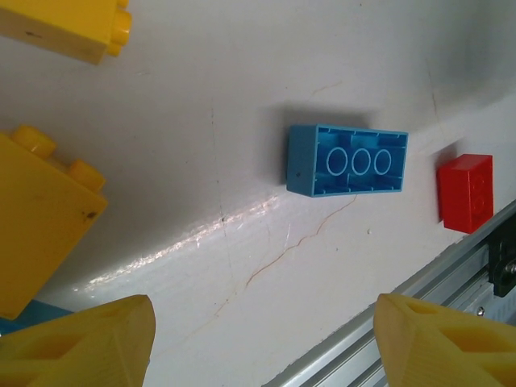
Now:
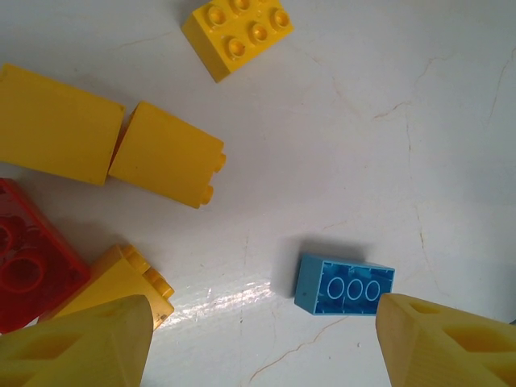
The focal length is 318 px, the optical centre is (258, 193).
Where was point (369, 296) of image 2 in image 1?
[379, 169]
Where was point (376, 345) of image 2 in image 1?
[388, 230]
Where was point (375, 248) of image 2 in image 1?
[380, 115]
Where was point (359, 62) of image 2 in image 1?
out of view
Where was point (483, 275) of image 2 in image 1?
[501, 141]
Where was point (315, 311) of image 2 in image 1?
[314, 192]
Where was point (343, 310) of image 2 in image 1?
[348, 189]
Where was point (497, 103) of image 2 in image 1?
out of view
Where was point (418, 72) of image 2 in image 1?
out of view
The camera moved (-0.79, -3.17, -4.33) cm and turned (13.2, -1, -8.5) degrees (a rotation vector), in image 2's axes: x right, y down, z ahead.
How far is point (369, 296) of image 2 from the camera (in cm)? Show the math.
Same point in image 1: (379, 169)
Lens distortion: small
Corrected for the turn = (379, 169) rotated by (-13.2, 1, 8.5) degrees = (384, 262)
Parallax in y = 262 - 296 = -34 px
Pixels from centre = 262 - 193 = 69 px
Depth = (focal length · move down - pixels from centre · move ahead) / parallax = (318 · (-3.17) - 69 · (-4.33)) / (-34) = (-1008.06 - (-298.77)) / (-34) = -709.29 / (-34) = 20.9 cm
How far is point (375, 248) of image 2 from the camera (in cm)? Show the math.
Same point in image 1: (380, 115)
Lens distortion: small
Corrected for the turn = (380, 115) rotated by (-13.2, 1, 8.5) degrees = (388, 208)
Parallax in y = 208 - 248 = -40 px
Pixels from centre = 208 - 193 = 15 px
Depth = (focal length · move down - pixels from centre · move ahead) / parallax = (318 · (-3.17) - 15 · (-4.33)) / (-40) = (-1008.06 - (-64.95)) / (-40) = -943.11 / (-40) = 23.6 cm
